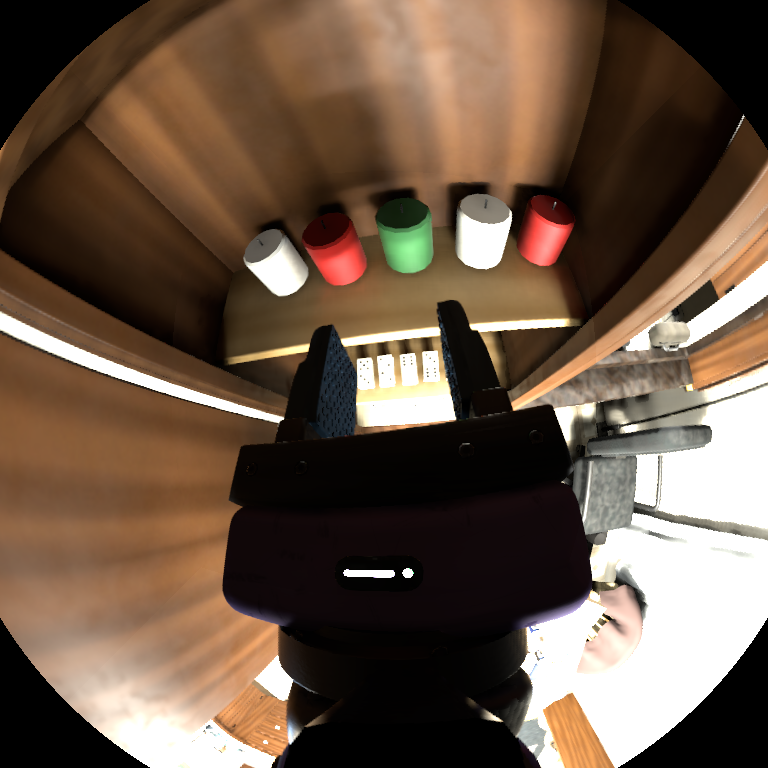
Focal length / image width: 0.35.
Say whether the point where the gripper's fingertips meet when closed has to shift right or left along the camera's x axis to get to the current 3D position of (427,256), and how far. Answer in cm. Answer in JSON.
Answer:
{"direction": "right", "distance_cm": 2.9}

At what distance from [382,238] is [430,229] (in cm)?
3.5

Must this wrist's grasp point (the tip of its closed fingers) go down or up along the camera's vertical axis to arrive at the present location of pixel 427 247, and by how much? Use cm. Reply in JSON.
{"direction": "up", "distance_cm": 8.1}

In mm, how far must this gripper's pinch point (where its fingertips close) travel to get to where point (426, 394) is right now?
311

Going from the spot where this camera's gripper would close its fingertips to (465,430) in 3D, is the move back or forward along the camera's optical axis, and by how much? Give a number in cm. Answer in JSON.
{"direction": "back", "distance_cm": 6.6}

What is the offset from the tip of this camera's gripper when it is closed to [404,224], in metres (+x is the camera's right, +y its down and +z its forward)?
(0.009, -0.086, 0.029)

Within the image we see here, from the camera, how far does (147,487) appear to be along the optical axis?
0.377ft

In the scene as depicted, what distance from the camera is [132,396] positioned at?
112 mm

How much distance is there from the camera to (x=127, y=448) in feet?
0.344

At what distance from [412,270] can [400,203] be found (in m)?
0.057

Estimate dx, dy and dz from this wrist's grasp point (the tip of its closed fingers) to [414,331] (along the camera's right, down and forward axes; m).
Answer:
(0.018, -0.018, 0.064)

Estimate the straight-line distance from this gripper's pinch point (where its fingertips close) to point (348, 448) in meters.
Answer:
0.072

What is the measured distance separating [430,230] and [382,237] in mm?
35

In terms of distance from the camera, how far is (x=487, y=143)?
0.127 m

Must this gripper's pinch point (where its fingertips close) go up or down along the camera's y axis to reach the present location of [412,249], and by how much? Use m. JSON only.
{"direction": "up", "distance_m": 0.076}

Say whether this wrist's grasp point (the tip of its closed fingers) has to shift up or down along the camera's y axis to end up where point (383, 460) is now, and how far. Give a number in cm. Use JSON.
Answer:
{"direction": "down", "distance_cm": 3.9}

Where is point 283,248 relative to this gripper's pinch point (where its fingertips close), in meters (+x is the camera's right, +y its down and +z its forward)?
(-0.081, -0.083, 0.049)

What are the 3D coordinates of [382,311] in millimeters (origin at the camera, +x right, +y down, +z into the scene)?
(-1, -55, 201)

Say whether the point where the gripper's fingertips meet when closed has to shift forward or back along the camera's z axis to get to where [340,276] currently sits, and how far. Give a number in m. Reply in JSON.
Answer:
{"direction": "forward", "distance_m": 0.070}

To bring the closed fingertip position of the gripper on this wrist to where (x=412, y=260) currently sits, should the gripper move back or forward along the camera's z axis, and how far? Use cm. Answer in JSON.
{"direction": "forward", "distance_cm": 5.8}
